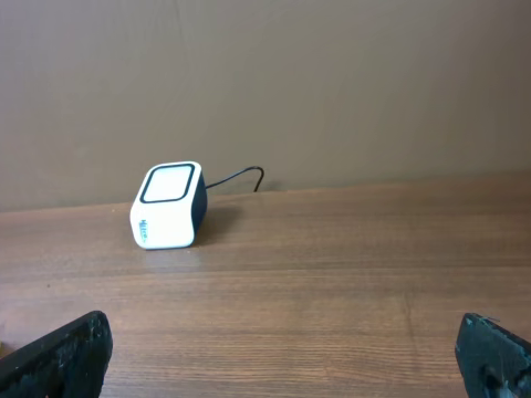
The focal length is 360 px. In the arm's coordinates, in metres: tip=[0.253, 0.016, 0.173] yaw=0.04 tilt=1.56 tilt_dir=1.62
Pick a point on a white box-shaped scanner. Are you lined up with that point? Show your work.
White box-shaped scanner: pixel (168, 210)
Where the gripper would land if it went straight down: below the image
Gap right in the image ≈ -0.178 m
Gap up in the image ≈ 0.360 m
Image right, in the arm's axes = (cos(yaw), sin(yaw)) = (cos(0.04), sin(0.04)) = (0.999, 0.040)
Image up, in the arm's axes = (-sin(yaw), cos(yaw)) = (-0.040, 0.999)
Move = gap right × image right + gap up × image up = -0.178 × (0.999, 0.040) + 0.360 × (-0.040, 0.999) = (-0.192, 0.353) m
Target = tip + move = (0.253, 0.016) + (-0.192, 0.353) = (0.061, 0.369) m
Distance to move = √((-0.192)² + 0.353²) = 0.402 m
Lined up (within 0.02 m)? 0.402 ≥ 0.02, so no
